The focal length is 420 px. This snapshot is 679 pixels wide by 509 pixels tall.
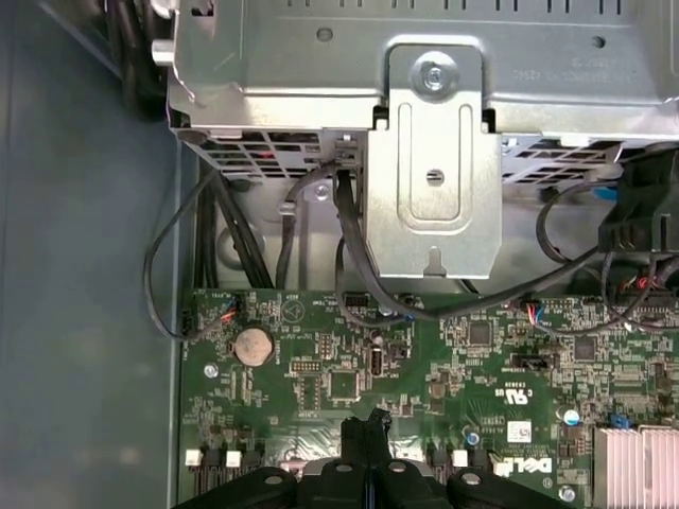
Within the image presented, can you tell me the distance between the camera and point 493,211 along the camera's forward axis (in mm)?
150

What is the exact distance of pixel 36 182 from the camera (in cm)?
12.3

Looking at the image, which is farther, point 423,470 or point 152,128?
point 152,128

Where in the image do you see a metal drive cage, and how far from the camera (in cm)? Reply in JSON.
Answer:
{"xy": [436, 159], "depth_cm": 15.1}

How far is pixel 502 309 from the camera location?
23.2 centimetres

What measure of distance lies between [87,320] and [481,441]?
19.9 cm

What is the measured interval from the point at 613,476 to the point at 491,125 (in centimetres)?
19.7

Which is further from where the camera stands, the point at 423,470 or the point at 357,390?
the point at 357,390

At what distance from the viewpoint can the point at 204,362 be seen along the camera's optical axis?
230 millimetres

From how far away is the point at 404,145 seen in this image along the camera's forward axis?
15.1 centimetres

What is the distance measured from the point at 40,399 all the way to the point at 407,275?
12.2 cm

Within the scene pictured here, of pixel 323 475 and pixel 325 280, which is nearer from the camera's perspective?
pixel 323 475

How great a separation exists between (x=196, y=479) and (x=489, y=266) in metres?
0.189

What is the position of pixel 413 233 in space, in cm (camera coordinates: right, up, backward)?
(2.7, 0.9, -15.0)

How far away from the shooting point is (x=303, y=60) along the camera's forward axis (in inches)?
5.97

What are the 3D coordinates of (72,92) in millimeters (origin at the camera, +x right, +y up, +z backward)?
(-88, 56, -138)

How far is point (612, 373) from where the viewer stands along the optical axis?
0.231 metres

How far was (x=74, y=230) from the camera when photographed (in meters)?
0.141
